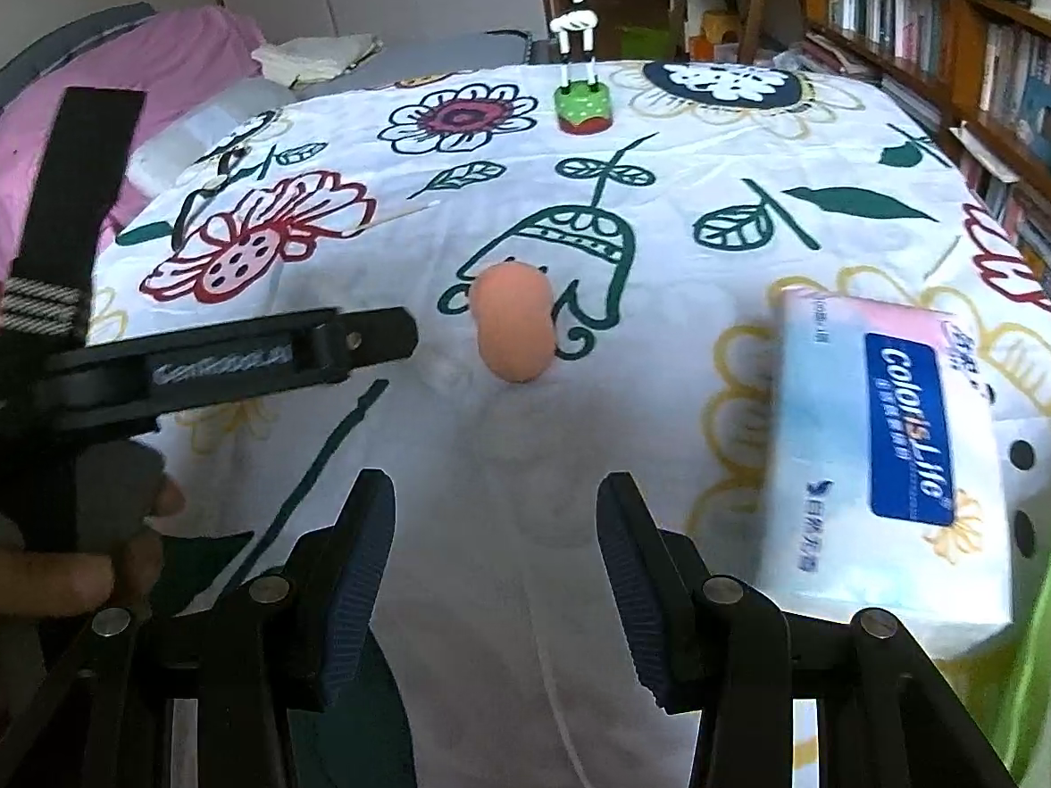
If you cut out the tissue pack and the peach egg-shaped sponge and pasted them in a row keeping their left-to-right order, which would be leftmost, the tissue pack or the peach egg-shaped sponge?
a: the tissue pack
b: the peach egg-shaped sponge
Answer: b: the peach egg-shaped sponge
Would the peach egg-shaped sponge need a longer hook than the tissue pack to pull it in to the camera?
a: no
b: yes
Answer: b: yes
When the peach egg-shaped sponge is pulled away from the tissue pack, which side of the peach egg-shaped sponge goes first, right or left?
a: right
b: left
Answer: b: left
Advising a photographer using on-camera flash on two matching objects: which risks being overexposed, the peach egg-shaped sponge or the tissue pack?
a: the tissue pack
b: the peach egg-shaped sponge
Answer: a: the tissue pack
